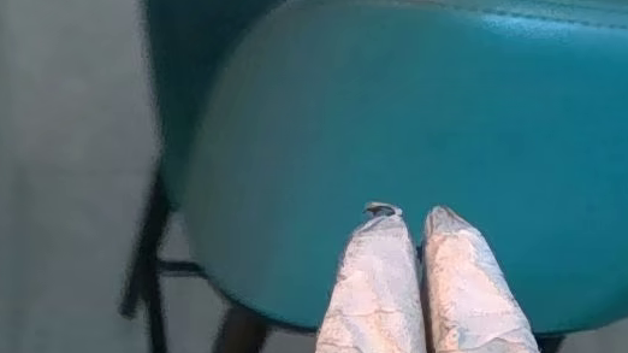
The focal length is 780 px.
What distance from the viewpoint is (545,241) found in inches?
15.88

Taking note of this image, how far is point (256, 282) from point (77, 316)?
2.360ft

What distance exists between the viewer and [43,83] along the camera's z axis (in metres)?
1.422

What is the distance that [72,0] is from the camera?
1.598 meters

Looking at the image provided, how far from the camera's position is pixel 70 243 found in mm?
1195

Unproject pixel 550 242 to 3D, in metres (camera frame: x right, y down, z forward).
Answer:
(0.124, 0.035, 0.404)

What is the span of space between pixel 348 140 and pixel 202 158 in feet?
0.438

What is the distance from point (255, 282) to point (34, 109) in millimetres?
1023

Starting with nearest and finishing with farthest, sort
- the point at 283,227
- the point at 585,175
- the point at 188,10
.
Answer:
the point at 585,175 < the point at 283,227 < the point at 188,10

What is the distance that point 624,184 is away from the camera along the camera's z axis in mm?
363

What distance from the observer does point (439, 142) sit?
0.332 metres

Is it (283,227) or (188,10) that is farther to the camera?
(188,10)

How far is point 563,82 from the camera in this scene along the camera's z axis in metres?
0.300

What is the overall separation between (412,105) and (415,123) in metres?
0.011

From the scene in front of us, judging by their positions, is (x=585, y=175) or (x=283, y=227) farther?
(x=283, y=227)

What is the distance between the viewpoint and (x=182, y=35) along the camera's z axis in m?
0.618

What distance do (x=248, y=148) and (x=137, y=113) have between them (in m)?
1.072

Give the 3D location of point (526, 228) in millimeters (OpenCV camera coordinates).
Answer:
(107, 26, 389)

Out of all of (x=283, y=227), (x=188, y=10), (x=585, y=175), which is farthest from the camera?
(x=188, y=10)

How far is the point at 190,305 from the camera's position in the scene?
1.163 metres

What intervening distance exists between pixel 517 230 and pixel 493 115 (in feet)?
0.314

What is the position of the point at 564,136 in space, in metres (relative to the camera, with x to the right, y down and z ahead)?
(0.104, -0.016, 0.326)
